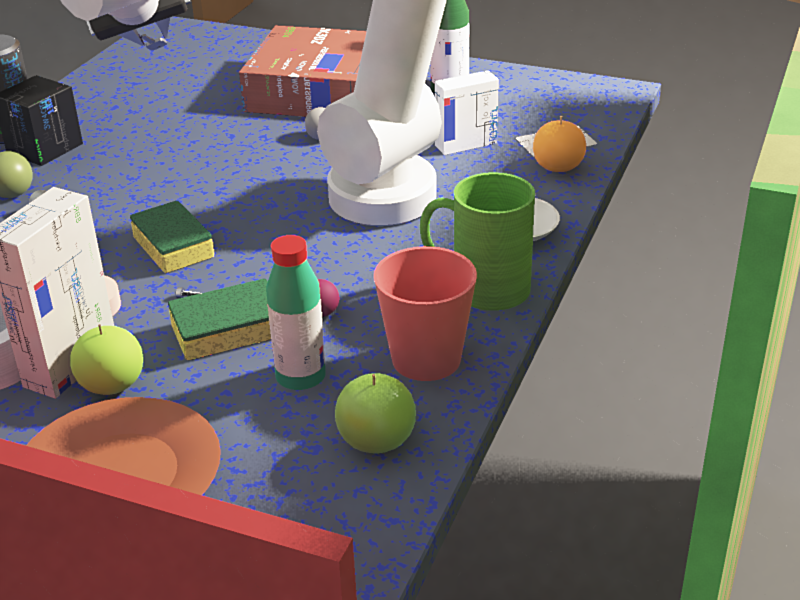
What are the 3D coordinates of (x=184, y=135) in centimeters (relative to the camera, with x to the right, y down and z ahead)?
(-27.3, -20.8, 149.5)

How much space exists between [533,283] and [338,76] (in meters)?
0.45

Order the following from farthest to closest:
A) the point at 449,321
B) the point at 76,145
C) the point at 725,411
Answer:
the point at 76,145
the point at 449,321
the point at 725,411

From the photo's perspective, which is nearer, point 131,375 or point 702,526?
point 702,526

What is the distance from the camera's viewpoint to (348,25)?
352.3cm

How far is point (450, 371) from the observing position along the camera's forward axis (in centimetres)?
108.6

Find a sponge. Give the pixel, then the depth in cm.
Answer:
(221, 319), 111.9 cm

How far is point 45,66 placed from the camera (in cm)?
333.1

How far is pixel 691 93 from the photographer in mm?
3091

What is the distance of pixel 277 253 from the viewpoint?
100.4 centimetres

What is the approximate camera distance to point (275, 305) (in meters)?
1.03

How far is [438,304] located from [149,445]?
0.28m

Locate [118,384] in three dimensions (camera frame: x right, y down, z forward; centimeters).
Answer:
(-25.1, 7.5, 105.3)

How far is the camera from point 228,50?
171.0cm

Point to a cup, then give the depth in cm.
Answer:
[425,325], 103.3 cm

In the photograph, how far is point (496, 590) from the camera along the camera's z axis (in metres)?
1.75

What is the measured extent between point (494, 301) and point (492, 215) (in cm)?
9.9

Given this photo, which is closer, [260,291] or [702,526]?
[702,526]

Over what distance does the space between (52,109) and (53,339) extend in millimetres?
470
